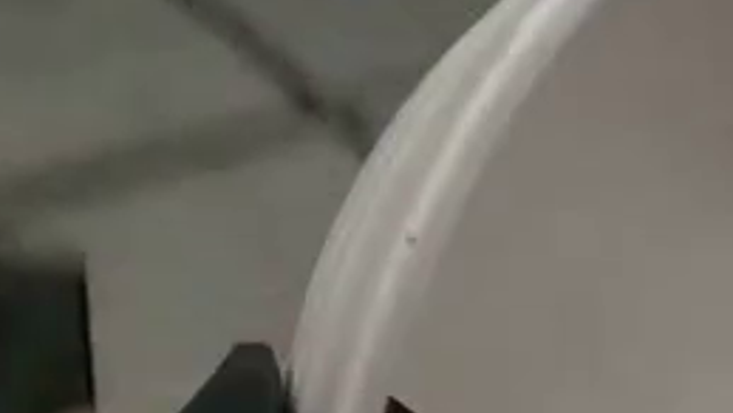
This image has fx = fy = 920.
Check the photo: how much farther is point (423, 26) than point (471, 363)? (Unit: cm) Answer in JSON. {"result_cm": 261.0}
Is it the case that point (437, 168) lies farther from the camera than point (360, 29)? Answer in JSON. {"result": false}
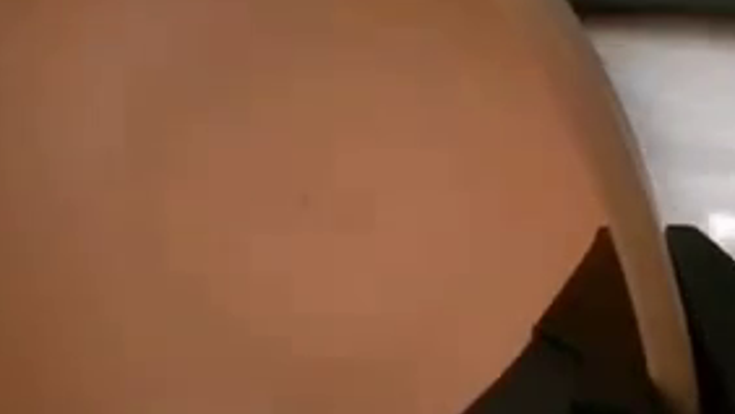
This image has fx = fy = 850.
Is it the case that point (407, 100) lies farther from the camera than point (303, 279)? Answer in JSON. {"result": false}
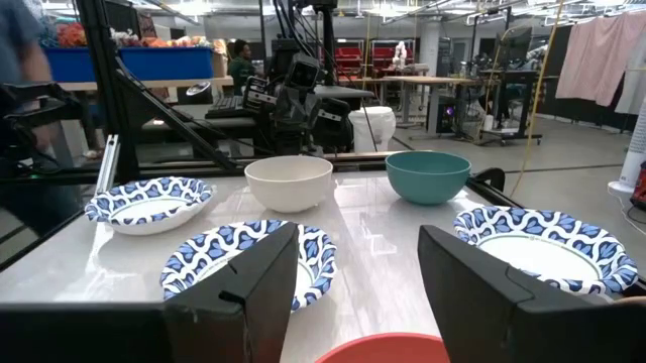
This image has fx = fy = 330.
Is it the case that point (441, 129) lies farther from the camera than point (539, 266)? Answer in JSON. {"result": true}
